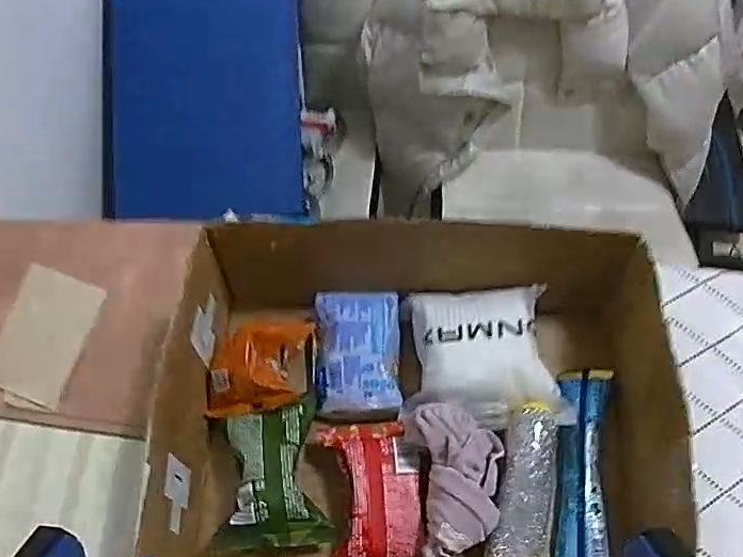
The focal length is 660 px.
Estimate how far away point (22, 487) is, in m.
0.489
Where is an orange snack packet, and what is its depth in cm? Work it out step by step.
Location: (253, 360)
Opposite edges: (258, 411), (262, 321)
Apparent size = sqrt((262 - 258)^2 + (411 - 321)^2) = 90 px
Physical size: about 6.7 cm
Distance = focal length * physical size / apparent size = 660 * 6.7 / 90 = 49.1 cm
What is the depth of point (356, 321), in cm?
49.7
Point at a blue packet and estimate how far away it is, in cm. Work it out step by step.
Location: (354, 325)
Opposite edges: (357, 292), (361, 417)
Apparent size = sqrt((361 - 357)^2 + (417 - 292)^2) = 125 px
Physical size: about 9.7 cm
Distance = focal length * physical size / apparent size = 660 * 9.7 / 125 = 51.2 cm
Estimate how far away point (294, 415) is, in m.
0.470
